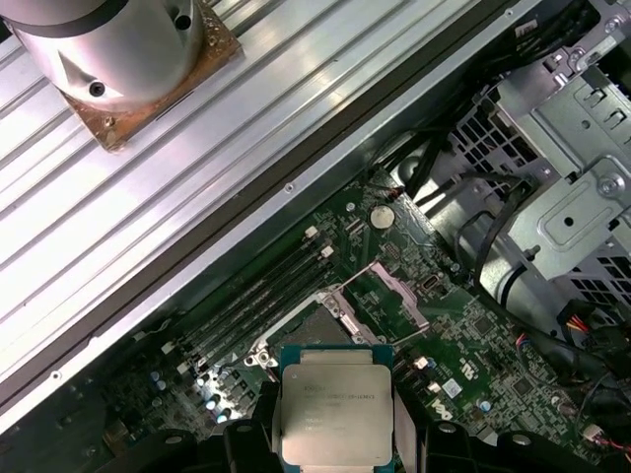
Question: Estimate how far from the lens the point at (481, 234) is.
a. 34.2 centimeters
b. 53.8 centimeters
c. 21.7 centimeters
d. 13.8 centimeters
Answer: a

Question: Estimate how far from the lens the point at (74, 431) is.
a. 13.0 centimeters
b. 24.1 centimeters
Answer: b

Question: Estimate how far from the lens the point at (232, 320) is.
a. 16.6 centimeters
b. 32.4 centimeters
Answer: b

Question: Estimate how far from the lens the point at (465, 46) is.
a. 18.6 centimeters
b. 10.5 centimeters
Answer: a

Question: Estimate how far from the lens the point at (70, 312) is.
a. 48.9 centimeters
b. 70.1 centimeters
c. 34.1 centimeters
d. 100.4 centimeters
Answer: c

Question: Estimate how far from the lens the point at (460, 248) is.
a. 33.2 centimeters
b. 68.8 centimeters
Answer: a

